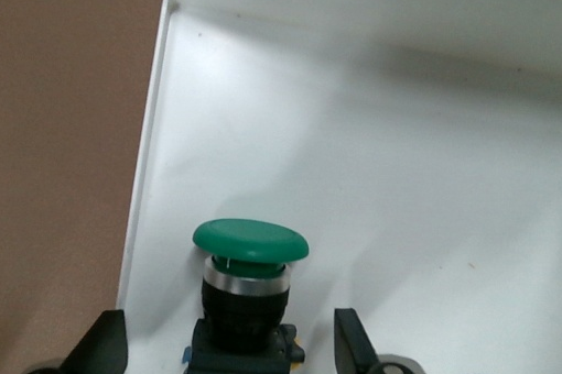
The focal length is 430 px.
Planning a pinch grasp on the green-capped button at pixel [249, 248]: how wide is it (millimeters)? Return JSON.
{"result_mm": 36}
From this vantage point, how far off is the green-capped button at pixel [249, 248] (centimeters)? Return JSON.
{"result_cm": 12.8}
